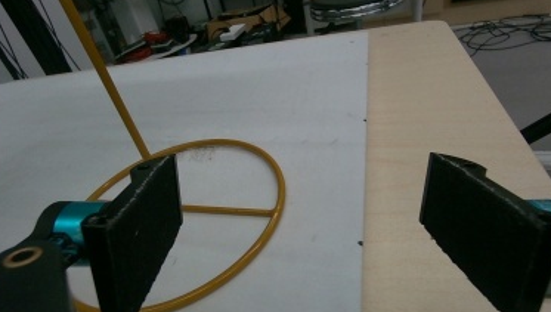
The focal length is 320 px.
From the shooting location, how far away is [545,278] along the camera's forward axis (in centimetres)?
6.6

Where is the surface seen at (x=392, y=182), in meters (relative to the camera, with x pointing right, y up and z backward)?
(0.083, -0.019, -0.230)

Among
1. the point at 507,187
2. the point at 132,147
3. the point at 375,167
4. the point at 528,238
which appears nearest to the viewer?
the point at 528,238

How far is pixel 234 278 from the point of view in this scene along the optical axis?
0.17 metres

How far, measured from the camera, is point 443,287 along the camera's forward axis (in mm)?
162

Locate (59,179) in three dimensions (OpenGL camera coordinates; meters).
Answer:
(-0.199, -0.022, -0.289)

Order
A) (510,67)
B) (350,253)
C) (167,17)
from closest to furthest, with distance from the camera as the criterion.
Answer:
(350,253)
(510,67)
(167,17)

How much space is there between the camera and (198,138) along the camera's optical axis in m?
0.30

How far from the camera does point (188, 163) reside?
26.8 cm

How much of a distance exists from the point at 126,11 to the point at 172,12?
0.64m

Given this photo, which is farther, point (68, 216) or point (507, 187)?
point (507, 187)

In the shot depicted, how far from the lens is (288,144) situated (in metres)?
0.26

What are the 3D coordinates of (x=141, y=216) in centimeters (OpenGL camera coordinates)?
(-3.2, -1.4, -7.5)

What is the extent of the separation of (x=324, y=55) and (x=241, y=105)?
5.75 inches

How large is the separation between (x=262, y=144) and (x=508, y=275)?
8.35 inches

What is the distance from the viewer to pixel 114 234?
6.4 centimetres

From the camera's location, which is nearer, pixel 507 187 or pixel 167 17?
pixel 507 187

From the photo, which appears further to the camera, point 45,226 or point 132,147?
point 132,147

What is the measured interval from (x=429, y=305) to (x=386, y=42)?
395 millimetres

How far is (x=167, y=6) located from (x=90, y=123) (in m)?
3.28

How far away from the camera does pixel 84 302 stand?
0.17m

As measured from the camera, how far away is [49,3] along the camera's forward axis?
1.54 metres

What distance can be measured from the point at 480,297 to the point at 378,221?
6.5 cm
